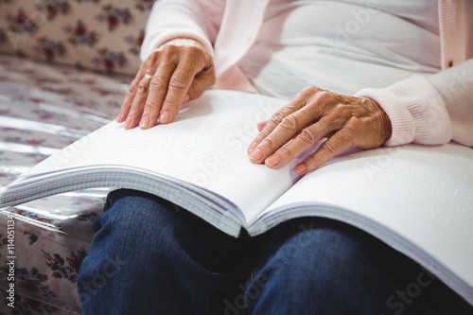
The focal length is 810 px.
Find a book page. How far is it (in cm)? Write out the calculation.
Pixel: (192, 148)
Opposite edges: (33, 167), (292, 164)
Size in pixels = sqrt((292 - 33)**2 + (167 - 164)**2) = 259 px
Physical size ~ 26.0 cm
Distance from the camera = focal length * physical size / size in pixels = 810 * 26.0 / 259 = 81.3 cm
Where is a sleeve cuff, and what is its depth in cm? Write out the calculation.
Pixel: (413, 112)
Opposite edges: (363, 89), (450, 138)
Size in pixels = sqrt((450 - 363)**2 + (138 - 89)**2) = 100 px
Physical size ~ 10.2 cm
Distance from the camera = focal length * physical size / size in pixels = 810 * 10.2 / 100 = 82.6 cm
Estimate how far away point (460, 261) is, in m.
0.69
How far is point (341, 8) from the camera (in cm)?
99.3
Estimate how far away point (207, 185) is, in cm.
74.0
